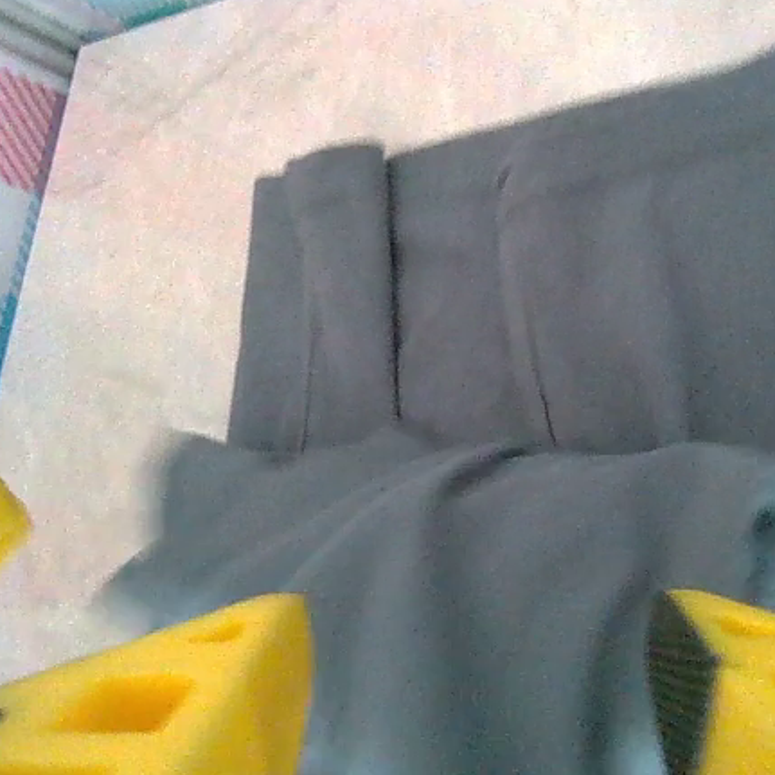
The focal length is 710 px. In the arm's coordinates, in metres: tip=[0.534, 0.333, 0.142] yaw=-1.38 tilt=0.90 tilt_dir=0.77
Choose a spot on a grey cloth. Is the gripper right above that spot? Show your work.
Grey cloth: pixel (479, 581)
Spot straight below the gripper: (738, 588)
Offset right in the picture ≈ -0.062 m
Offset up in the picture ≈ 0.002 m
Picture right, in the arm's axes = (cos(yaw), sin(yaw)) = (cos(-1.38), sin(-1.38)) = (0.190, -0.982)
Picture up, in the arm's axes = (-sin(yaw), cos(yaw)) = (0.982, 0.190)
Move = offset right · picture right + offset up · picture up = -0.062 · (0.190, -0.982) + 0.002 · (0.982, 0.190) = (-0.010, 0.061) m
Goal = tip + move = (0.534, 0.333) + (-0.010, 0.061) = (0.524, 0.394) m
Length of the move = √((-0.010)² + 0.061²) = 0.062 m
Lined up (within 0.02 m)? 0.062 ≥ 0.02, so no
